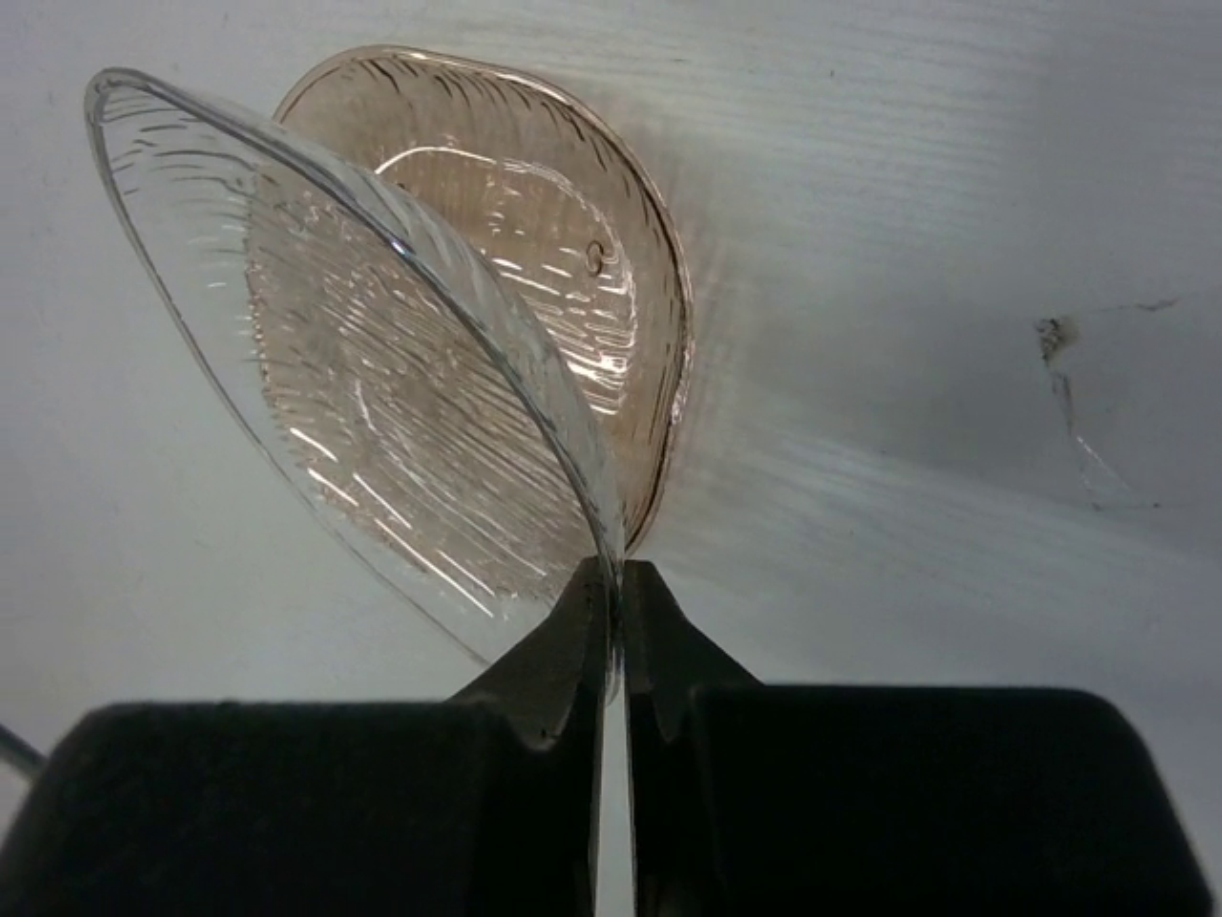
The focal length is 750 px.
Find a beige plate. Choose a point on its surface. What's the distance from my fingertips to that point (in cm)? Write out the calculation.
Where the fingertips would meet: pixel (610, 581), depth: about 14.9 cm
Beige plate: pixel (520, 167), depth: about 18.3 cm
Forward = object depth - fingertip depth = 18.3 - 14.9 = 3.4 cm
Right of the fingertips: about -2.2 cm
Down from the fingertips: about -9.6 cm
Total distance = sqrt(forward^2 + right^2 + down^2) = sqrt(3.4^2 + (-2.2)^2 + (-9.6)^2) = 10.4 cm
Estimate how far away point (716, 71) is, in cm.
16.2
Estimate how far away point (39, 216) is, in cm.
29.7
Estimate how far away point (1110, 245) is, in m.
0.141
